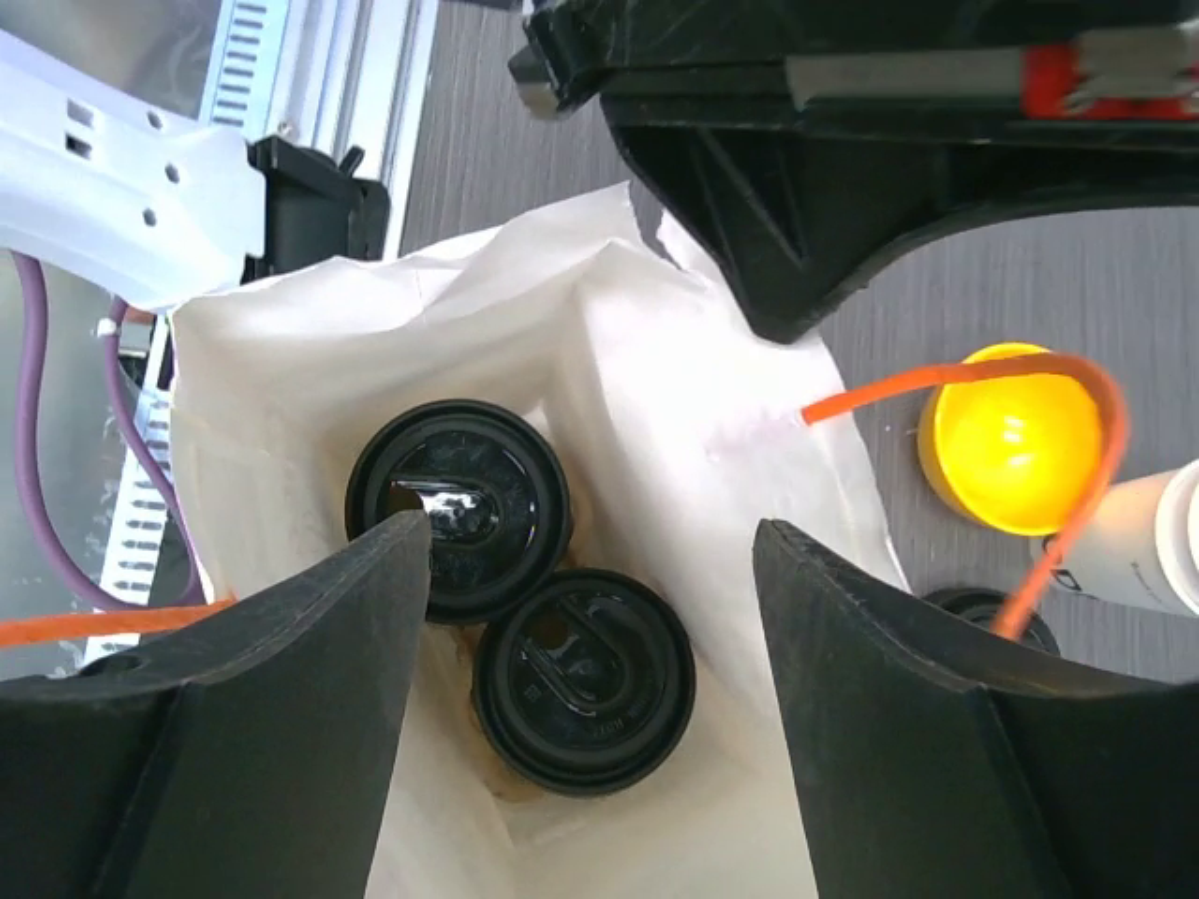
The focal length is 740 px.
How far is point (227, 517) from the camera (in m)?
0.176
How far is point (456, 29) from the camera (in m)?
0.469
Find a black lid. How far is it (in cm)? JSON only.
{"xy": [585, 675], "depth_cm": 27.8}
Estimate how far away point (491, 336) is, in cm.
25.4
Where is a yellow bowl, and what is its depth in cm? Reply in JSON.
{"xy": [1008, 444], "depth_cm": 45.0}
